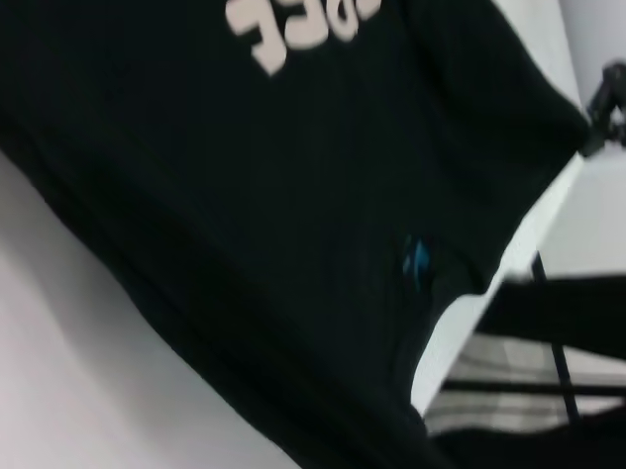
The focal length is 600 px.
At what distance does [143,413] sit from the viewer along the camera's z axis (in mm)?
193

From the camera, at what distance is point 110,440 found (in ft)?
0.598

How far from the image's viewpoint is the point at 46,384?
16.9cm

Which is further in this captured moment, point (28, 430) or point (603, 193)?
point (603, 193)

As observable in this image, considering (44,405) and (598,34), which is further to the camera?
(598,34)

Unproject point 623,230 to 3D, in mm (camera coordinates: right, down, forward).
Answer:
(470, -7, 928)

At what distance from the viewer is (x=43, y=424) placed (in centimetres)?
16.7

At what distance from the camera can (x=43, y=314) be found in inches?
6.72

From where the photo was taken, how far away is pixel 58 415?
6.72 inches

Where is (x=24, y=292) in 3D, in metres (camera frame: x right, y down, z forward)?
(-0.080, 0.016, 0.167)

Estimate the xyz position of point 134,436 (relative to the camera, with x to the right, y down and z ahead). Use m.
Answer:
(-0.056, 0.063, 0.189)

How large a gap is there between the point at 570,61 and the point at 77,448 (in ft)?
2.521

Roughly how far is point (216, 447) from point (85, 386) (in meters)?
0.058

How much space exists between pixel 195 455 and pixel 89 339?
0.058 metres

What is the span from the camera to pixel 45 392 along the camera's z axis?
0.553 ft

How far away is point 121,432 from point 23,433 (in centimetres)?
3.1

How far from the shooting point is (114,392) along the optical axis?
0.186 metres

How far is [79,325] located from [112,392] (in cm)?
2.4

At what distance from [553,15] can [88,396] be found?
2.350ft

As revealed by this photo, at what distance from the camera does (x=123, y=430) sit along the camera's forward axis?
18.6 cm
